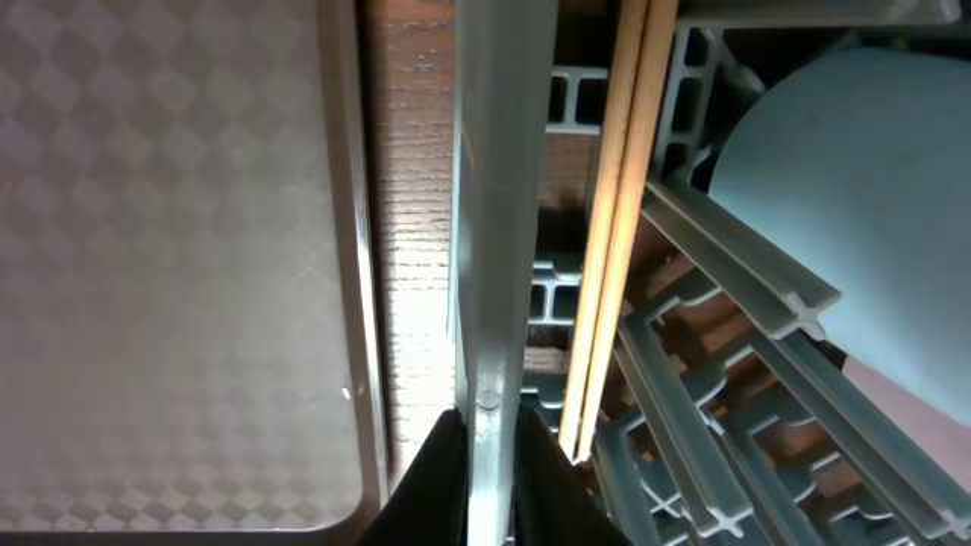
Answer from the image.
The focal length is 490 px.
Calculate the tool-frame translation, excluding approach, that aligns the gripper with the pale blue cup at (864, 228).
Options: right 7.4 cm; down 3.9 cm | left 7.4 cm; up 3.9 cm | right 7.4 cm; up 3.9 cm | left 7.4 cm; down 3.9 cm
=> right 7.4 cm; up 3.9 cm
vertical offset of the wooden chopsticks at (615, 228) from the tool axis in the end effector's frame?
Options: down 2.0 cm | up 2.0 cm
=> up 2.0 cm
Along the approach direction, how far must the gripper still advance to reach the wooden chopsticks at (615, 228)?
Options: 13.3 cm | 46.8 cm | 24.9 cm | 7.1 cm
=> 7.1 cm
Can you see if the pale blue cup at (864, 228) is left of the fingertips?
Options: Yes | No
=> No
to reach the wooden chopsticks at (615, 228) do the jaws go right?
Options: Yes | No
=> Yes
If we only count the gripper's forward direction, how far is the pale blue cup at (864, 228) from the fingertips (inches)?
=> 0.7 in.
